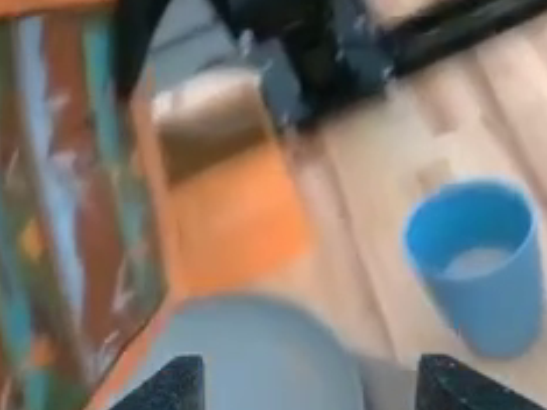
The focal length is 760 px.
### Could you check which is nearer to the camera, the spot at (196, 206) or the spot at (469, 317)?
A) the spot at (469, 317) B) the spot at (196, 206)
A

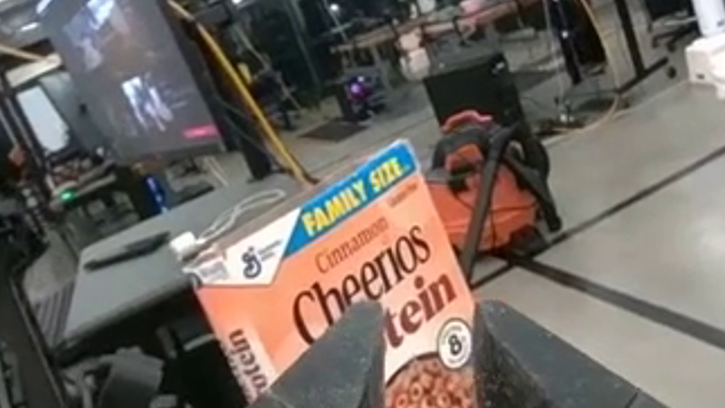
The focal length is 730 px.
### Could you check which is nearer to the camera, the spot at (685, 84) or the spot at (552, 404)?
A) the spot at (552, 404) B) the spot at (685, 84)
A

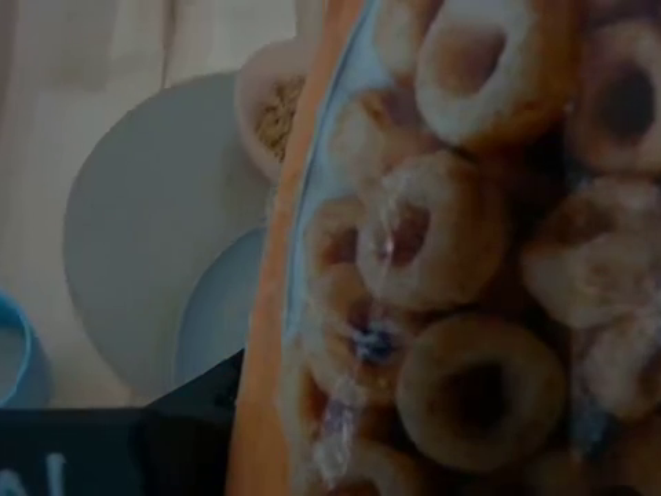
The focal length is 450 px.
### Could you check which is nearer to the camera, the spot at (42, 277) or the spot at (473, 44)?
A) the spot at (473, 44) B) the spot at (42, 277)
A

